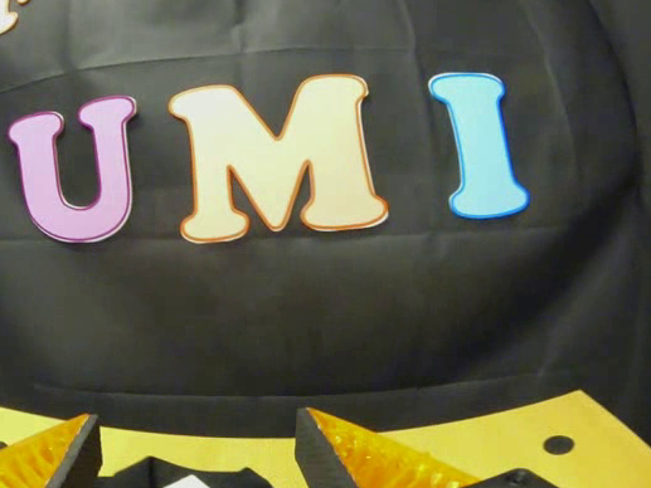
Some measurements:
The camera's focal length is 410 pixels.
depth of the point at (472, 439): 0.514 m
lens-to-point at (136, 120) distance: 0.659 m
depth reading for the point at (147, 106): 0.661 m
